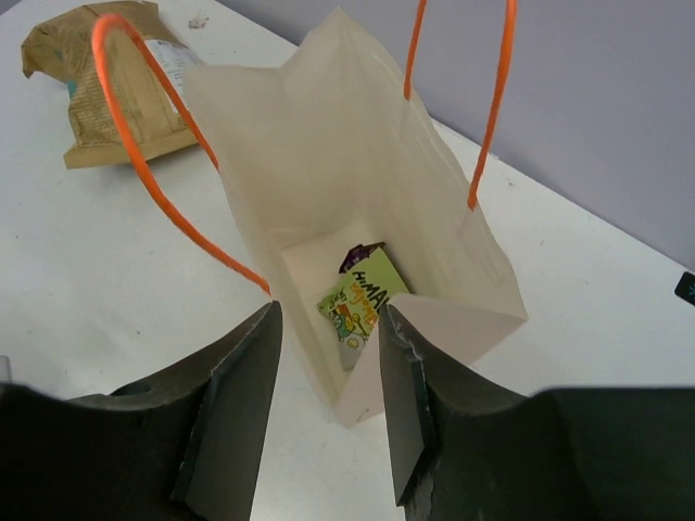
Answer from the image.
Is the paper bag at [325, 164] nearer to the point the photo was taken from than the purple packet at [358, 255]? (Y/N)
Y
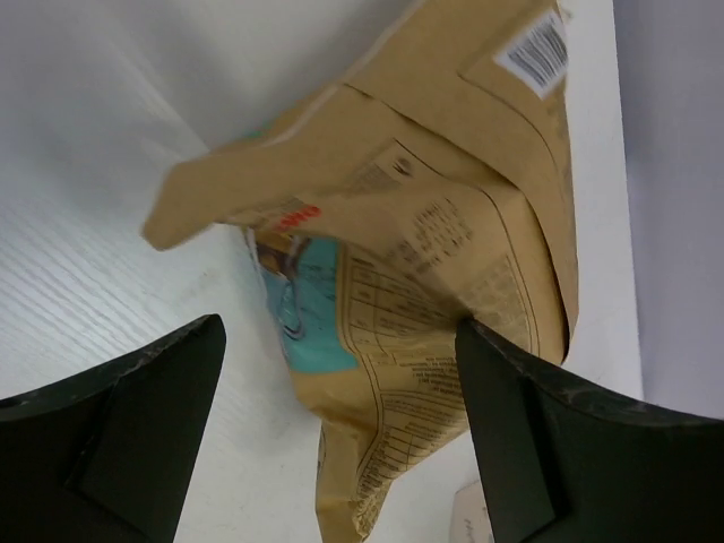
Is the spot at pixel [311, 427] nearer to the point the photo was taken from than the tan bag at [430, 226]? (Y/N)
N
